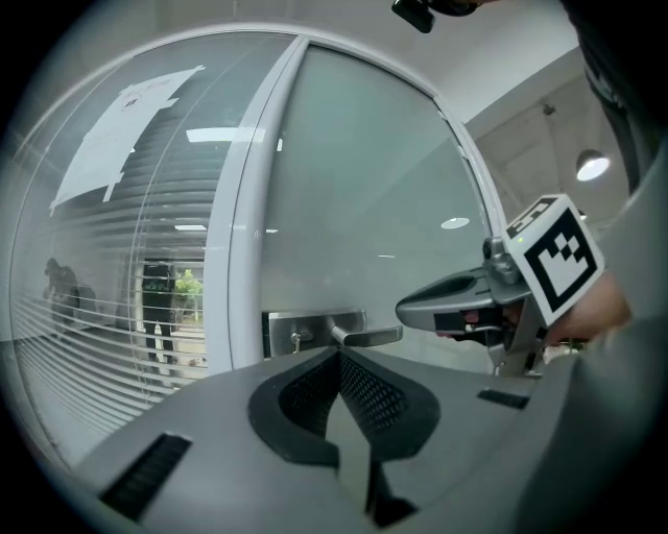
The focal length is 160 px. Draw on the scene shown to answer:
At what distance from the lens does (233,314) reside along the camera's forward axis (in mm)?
155

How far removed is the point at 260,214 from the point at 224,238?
0.06 meters

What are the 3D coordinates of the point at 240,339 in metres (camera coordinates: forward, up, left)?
(0.154, -0.082, 0.107)

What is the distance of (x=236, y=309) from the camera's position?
157 mm

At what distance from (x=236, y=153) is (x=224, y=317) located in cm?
22.2

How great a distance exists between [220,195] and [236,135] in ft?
0.38

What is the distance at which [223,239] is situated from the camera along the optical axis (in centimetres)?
16.1

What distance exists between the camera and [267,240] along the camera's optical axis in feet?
0.79

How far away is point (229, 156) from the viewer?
171 mm

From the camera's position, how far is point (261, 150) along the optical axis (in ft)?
0.64

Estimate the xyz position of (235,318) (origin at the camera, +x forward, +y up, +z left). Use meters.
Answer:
(0.155, -0.057, 0.111)

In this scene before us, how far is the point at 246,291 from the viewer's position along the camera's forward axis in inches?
6.62

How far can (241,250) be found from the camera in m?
0.17

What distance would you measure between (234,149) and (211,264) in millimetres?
171

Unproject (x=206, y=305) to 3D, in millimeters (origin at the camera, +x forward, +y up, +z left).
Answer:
(143, -41, 142)

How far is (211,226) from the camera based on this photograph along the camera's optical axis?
15.6 cm
